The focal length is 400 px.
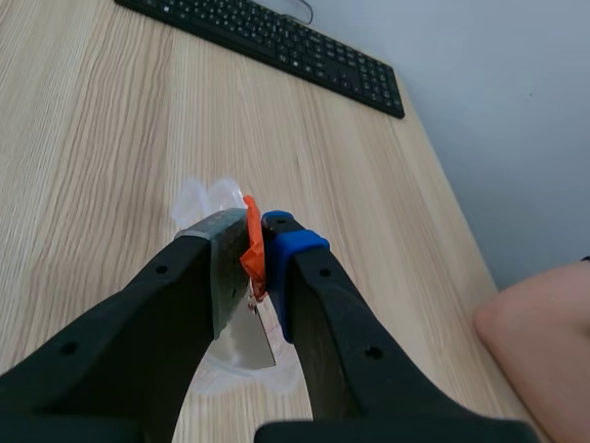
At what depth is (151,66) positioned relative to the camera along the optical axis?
0.41 meters

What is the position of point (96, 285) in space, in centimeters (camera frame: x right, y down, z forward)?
(-12.9, 4.2, 26.0)

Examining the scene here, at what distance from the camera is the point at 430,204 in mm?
517

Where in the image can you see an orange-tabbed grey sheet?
(257, 338)

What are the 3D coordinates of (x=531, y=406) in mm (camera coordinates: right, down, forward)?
(225, 177, 381)

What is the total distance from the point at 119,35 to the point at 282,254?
0.41 meters

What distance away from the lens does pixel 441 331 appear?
39.5cm

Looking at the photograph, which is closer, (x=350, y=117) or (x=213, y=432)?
(x=213, y=432)

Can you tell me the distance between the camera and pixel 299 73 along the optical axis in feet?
1.73

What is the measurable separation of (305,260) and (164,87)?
0.36 m

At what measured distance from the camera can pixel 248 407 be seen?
26.4cm

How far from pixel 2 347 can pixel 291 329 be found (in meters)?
0.20

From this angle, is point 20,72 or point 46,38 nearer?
point 20,72

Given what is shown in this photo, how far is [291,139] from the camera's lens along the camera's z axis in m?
0.45

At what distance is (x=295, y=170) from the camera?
423mm

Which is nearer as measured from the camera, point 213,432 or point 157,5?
point 213,432

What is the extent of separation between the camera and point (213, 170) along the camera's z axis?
0.37 meters

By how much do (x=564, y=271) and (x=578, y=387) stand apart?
10.5 cm
